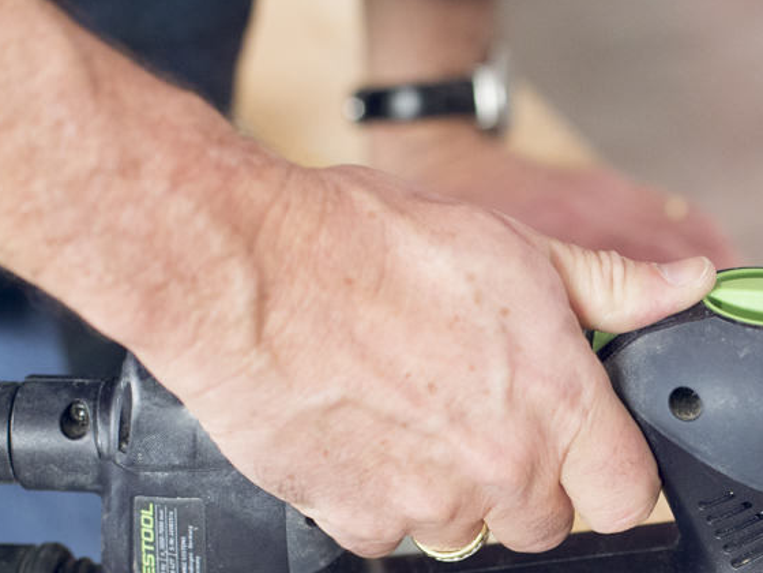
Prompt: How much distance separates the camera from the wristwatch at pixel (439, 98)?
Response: 102.6 centimetres

